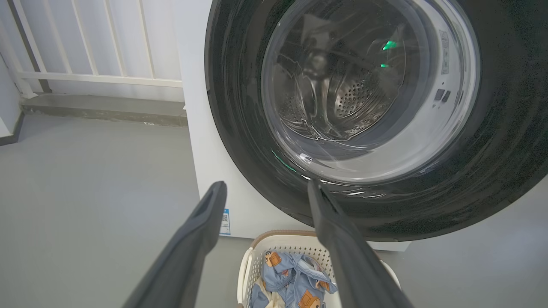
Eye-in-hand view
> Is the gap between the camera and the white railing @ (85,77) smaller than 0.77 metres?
No
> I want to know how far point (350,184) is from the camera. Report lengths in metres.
0.431 metres
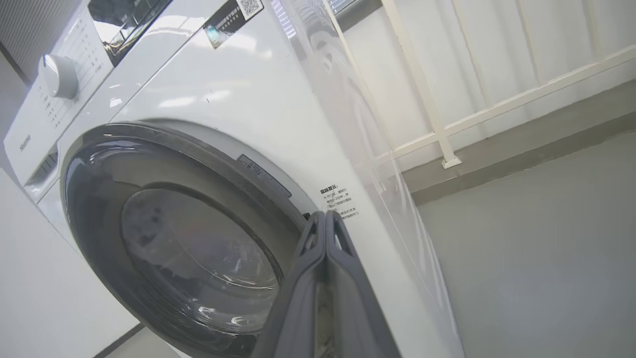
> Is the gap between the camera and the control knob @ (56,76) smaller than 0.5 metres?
Yes
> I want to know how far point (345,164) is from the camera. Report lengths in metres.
0.238 metres
